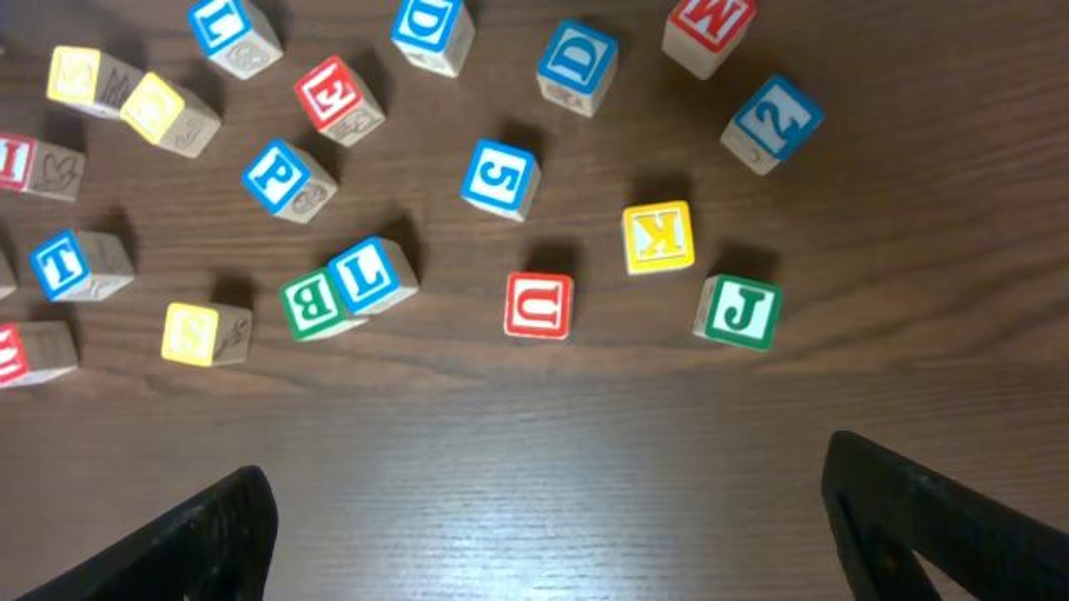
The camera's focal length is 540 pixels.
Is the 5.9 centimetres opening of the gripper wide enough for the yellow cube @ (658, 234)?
yes
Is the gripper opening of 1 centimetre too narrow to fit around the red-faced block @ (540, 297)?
yes
